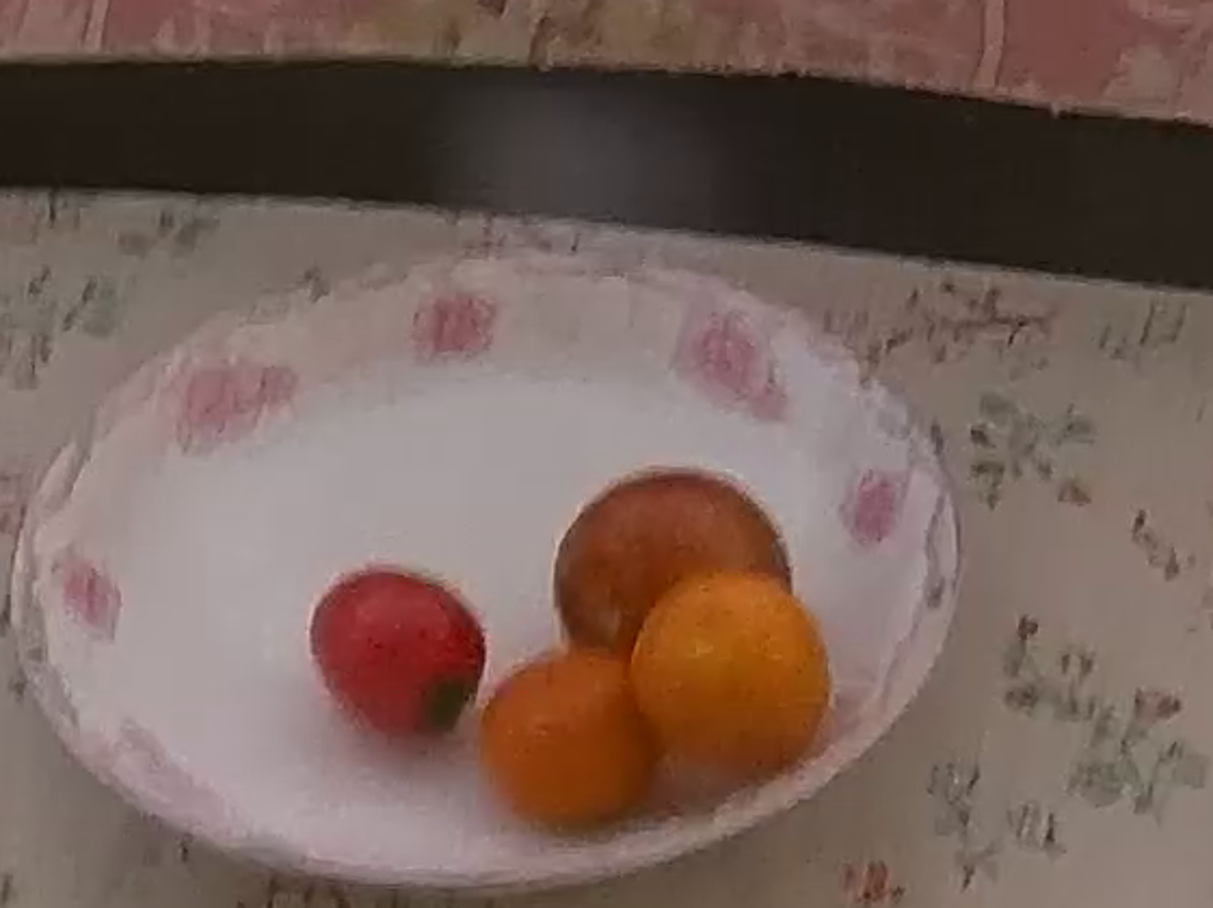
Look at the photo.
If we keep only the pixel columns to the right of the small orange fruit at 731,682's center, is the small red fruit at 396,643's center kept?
no
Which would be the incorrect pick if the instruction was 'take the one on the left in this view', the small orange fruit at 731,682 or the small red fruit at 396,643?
the small orange fruit
